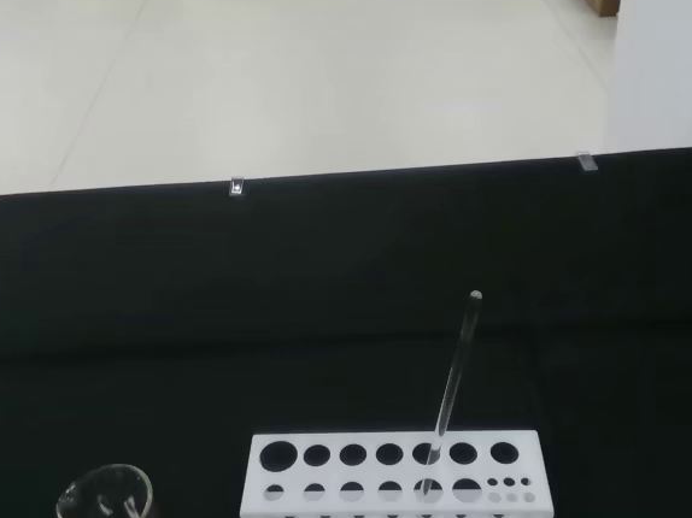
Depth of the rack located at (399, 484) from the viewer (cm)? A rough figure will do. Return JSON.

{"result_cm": 55}

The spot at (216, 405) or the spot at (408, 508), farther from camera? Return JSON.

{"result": "spot at (216, 405)"}

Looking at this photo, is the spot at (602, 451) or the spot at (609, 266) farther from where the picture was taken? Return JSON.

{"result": "spot at (609, 266)"}

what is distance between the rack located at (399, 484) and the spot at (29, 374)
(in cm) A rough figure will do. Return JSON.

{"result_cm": 44}

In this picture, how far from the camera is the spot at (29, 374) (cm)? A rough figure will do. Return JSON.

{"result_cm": 79}

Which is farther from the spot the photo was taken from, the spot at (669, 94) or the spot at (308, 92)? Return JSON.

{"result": "spot at (308, 92)"}

